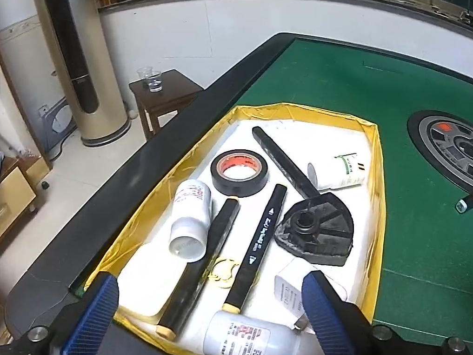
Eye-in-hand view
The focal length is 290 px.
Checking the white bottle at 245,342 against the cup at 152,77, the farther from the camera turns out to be the cup.
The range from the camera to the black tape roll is 26.3 cm.
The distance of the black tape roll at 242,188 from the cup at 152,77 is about 101.5 cm.
